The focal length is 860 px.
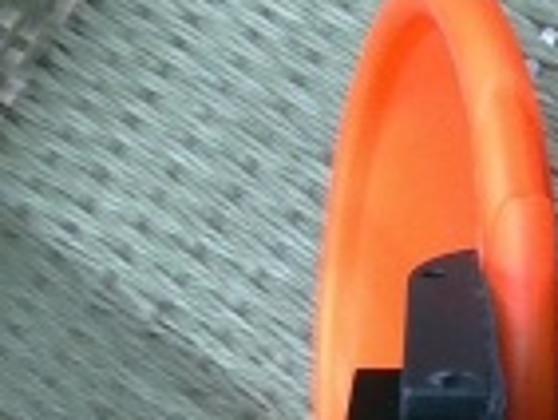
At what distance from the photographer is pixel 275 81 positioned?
0.945ft

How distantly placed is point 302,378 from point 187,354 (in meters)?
0.043

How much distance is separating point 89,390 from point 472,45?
0.699 feet

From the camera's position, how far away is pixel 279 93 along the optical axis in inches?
11.24

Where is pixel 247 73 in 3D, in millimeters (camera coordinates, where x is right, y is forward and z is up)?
(-9, 296, 45)

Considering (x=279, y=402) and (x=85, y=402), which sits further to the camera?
(x=85, y=402)

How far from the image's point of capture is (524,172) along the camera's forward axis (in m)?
0.093

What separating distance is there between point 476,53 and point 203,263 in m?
0.182

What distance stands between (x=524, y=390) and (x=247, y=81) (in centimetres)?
22.1

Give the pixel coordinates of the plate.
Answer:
(437, 200)

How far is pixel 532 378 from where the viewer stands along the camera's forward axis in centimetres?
8.6

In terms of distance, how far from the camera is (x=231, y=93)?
0.975 ft

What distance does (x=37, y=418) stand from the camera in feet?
0.979

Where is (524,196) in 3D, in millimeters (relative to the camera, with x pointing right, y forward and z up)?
(27, 92, 2)

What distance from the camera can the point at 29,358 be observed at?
309 millimetres

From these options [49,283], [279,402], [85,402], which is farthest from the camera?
[49,283]

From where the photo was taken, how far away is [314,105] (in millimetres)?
276
